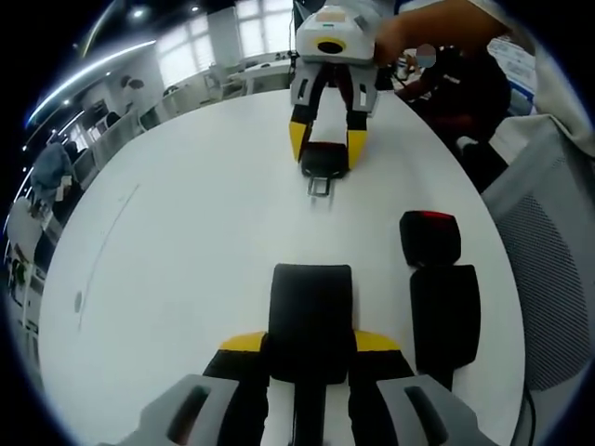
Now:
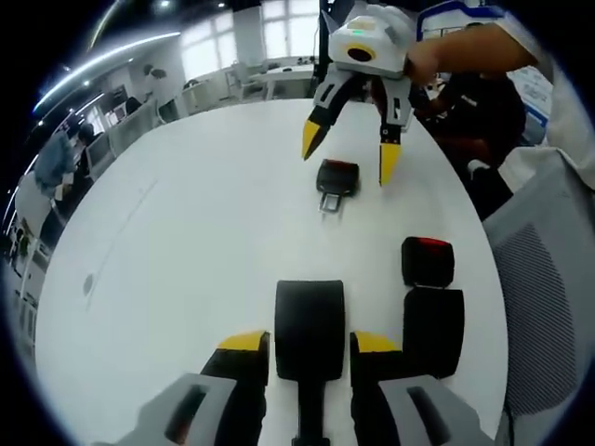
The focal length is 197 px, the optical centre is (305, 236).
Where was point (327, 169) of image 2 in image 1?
[312, 152]
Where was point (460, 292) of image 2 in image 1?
[472, 267]
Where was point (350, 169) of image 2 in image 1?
[337, 150]
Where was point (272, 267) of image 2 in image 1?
[262, 259]
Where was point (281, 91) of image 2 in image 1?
[260, 87]
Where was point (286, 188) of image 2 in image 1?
[271, 176]
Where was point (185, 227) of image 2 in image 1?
[170, 229]
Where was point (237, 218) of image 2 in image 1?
[222, 213]
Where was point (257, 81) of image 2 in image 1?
[236, 80]
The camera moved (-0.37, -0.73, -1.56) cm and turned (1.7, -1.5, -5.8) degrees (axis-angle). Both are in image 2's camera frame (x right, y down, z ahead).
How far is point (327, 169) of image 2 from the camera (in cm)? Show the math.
Same point in image 1: (312, 152)
Lens distortion: too large to triangulate
Estimated depth ≈ 23.7 cm
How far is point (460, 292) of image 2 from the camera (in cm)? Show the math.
Same point in image 1: (472, 267)
Lens distortion: too large to triangulate
Estimated depth ≈ 12.5 cm
